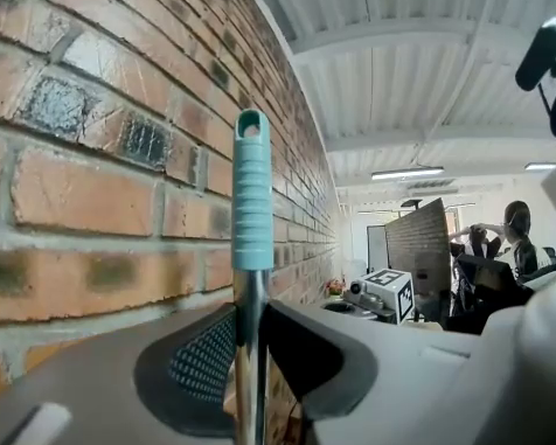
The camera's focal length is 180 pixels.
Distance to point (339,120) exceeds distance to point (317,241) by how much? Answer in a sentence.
The gap is 104.7 cm.
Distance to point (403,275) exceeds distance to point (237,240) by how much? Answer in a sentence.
The gap is 19.3 cm.
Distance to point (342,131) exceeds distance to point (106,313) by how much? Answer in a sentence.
The gap is 211.6 cm.
